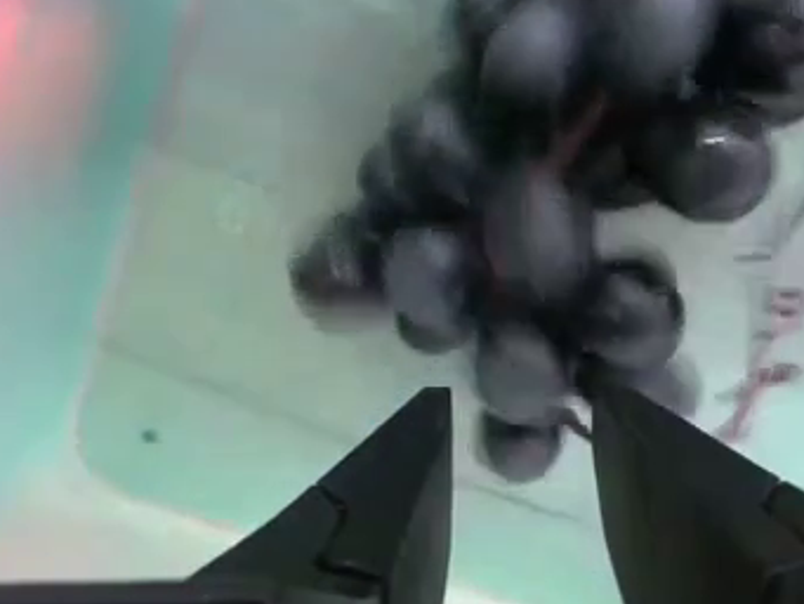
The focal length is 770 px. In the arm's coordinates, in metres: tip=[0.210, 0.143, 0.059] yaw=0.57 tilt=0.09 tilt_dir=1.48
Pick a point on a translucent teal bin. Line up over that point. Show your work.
Translucent teal bin: at (24, 303)
Where the gripper would land: (525, 380)
Error right in the image ≈ -0.104 m
Error up in the image ≈ -0.001 m
Image right, in the arm's axes = (cos(yaw), sin(yaw)) = (cos(0.57), sin(0.57)) = (0.842, 0.540)
Image up, in the arm's axes = (-sin(yaw), cos(yaw)) = (-0.540, 0.842)
Move = error right · image right + error up · image up = -0.104 · (0.842, 0.540) + (-0.001) · (-0.540, 0.842) = (-0.087, -0.057) m
Goal = tip + move = (0.210, 0.143) + (-0.087, -0.057) = (0.123, 0.086) m
Length of the move = √((-0.087)² + (-0.057)²) = 0.104 m
Lined up already (within 0.02 m)? 0.104 ≥ 0.02, so no
